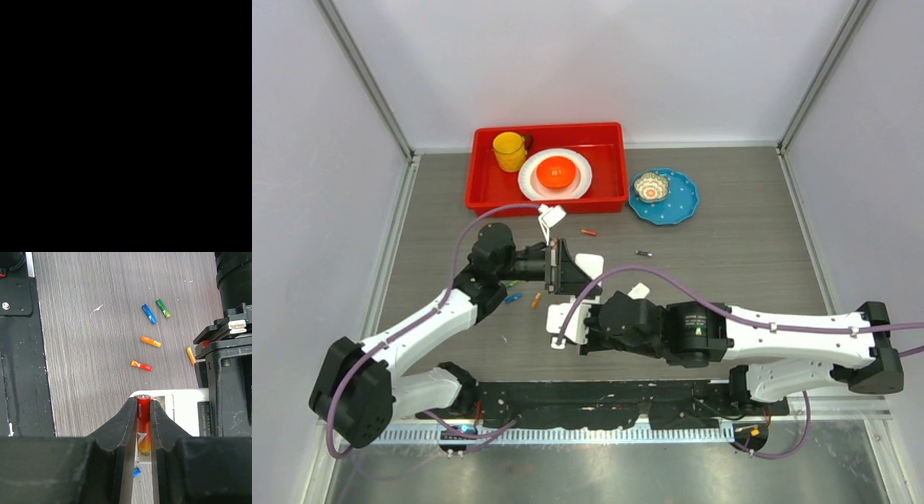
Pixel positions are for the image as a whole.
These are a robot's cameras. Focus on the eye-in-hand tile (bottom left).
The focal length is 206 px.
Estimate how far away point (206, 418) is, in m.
0.143
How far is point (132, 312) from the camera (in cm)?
41.1
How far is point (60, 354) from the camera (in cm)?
34.8
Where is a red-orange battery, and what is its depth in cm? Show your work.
Position in the image: (143, 427)
Endpoints: (143, 395), (144, 454)
Size in the image = √((144 − 143)² + (454 − 395)²) = 59 px
Physical size ≈ 4.1 cm
Depth = focal length × physical size ÷ size in the image = 206 × 4.1 ÷ 59 = 14.3 cm
